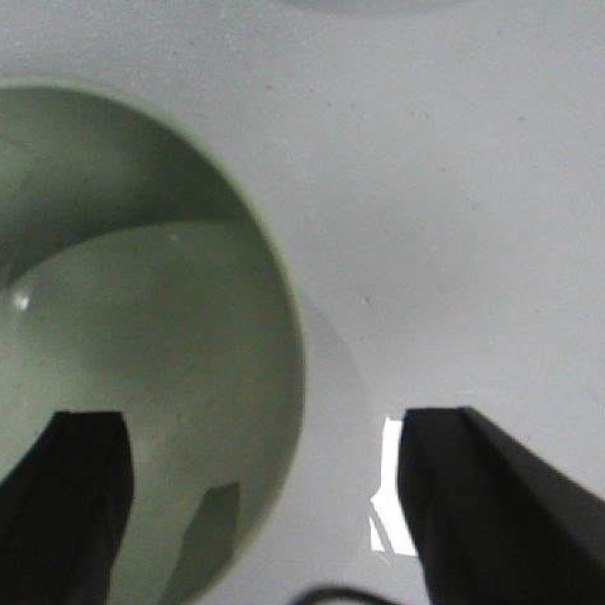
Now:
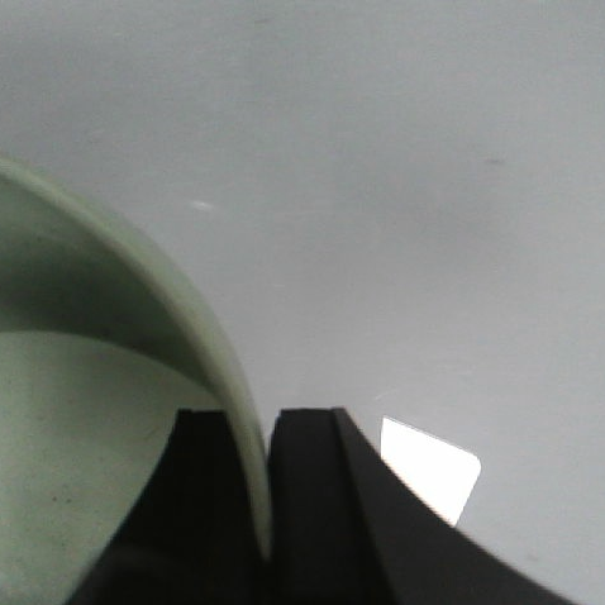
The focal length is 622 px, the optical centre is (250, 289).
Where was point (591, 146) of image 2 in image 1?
[190, 124]
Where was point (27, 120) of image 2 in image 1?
out of view
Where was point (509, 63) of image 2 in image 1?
[100, 74]
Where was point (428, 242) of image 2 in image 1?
[83, 247]
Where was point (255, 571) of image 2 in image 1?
on the gripper
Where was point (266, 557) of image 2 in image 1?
on the gripper
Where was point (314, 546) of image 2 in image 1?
on the gripper
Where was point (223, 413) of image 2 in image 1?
on the gripper
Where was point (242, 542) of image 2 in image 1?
on the gripper
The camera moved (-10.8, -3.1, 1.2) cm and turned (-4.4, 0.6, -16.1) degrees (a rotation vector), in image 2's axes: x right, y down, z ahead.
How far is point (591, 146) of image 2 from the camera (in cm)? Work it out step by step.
In image 1: (190, 124)
Lens distortion: small
Without the rotation = (190, 124) rotated by (4.4, -0.6, 16.1) degrees = (238, 61)
Shift in x = 238 - 591 = -353 px
Pixels from centre = 238 - 250 = -12 px
Depth = (focal length * move right - pixels from centre * move ahead) / shift = (622 * (-10.8) - (-12) * 1.2) / (-353) = (-6717.6 - (-14.4)) / (-353) = -6703.2 / (-353) = 19.0 cm
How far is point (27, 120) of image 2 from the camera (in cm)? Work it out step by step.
In image 1: out of view, so can't triangulate
Depth ~ 21.0 cm
